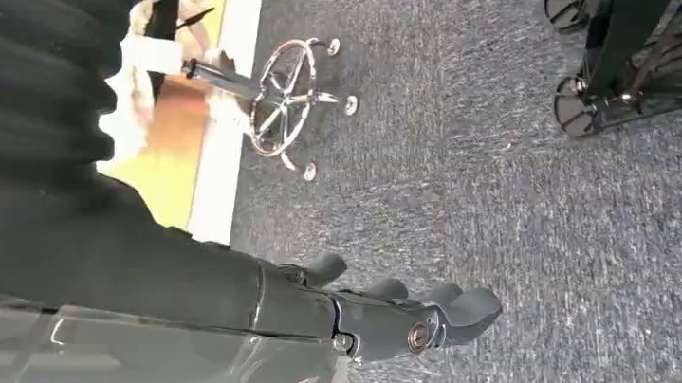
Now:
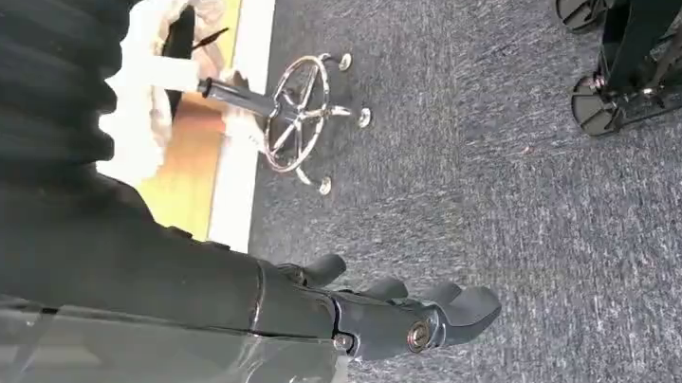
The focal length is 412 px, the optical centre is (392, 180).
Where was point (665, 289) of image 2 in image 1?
[632, 289]
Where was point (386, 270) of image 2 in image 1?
[367, 259]
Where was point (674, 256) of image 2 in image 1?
[643, 258]
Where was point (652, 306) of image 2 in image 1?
[618, 304]
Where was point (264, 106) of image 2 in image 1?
[249, 90]
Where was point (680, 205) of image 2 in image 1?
[651, 209]
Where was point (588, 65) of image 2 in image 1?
[572, 66]
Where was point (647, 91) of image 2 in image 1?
[625, 97]
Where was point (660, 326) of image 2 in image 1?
[625, 324]
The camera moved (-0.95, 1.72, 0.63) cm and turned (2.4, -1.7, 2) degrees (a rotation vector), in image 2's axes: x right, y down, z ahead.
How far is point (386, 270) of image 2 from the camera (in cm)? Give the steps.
Match in image 1: (367, 259)
Lens distortion: small
With the camera's turn undone = (367, 259) rotated by (-2.4, 1.7, -2) degrees = (382, 278)
Parallax in y = 278 - 270 = 8 px, too small to triangulate
Estimated depth ≈ 95.5 cm
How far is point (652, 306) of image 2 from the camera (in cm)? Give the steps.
Match in image 1: (618, 304)
Lens distortion: small
With the camera's turn undone = (618, 304) rotated by (-2.4, 1.7, -2) degrees = (642, 317)
Parallax in y = 317 - 306 = 11 px
Pixels from centre = 317 - 180 = 137 px
Depth = (focal length · move down - pixels from centre · move ahead) / parallax = (412 · 1.72 - 137 · 0.63) / 11 = (708.64 - 86.31) / 11 = 622.33 / 11 = 56.6 cm
